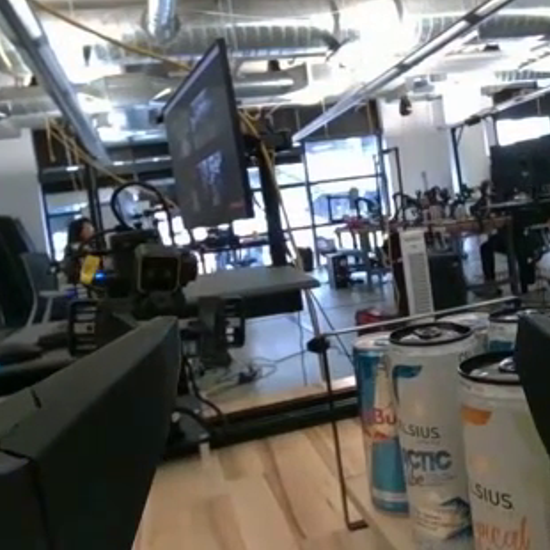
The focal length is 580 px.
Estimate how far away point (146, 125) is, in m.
5.191
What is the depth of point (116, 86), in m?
4.895
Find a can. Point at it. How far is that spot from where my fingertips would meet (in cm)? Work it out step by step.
Where the fingertips would meet: pixel (356, 336), depth ~ 10.9 cm
Can: pixel (369, 348), depth ~ 45.2 cm
Ahead = object depth - fingertip depth = 45.2 - 10.9 = 34.3 cm
Right of the fingertips ~ 4.4 cm
Down from the fingertips ~ 6.8 cm
Straight-line distance = sqrt(ahead**2 + right**2 + down**2) = sqrt(34.3**2 + 4.4**2 + 6.8**2) = 35.2 cm
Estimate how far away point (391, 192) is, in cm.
532.8
